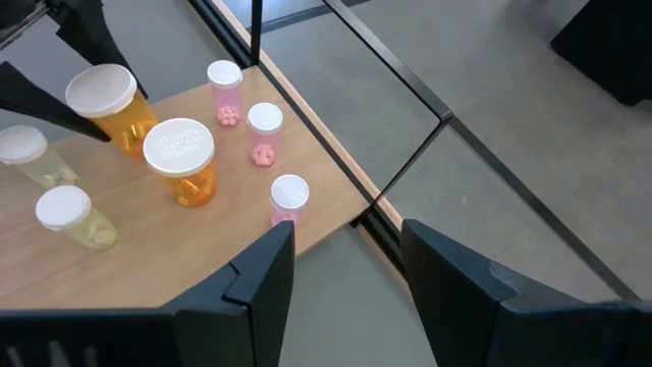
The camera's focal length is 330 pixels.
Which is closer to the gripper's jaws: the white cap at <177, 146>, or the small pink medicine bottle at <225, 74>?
white cap
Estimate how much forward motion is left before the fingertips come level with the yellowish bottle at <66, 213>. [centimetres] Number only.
8.0
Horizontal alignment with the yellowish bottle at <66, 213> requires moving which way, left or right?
left
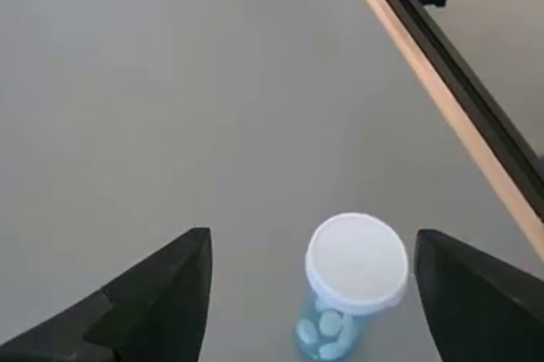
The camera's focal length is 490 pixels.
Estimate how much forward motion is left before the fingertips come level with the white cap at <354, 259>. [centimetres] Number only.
1.1
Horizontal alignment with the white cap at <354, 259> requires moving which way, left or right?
right
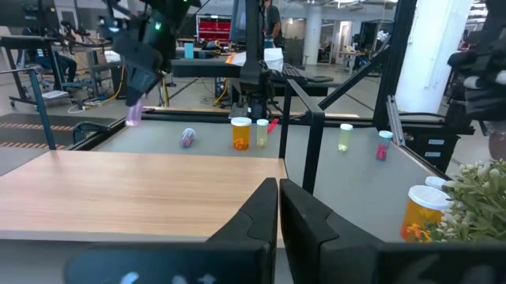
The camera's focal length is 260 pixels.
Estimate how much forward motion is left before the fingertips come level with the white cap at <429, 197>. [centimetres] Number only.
17.2
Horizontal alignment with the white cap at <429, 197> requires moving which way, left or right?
right
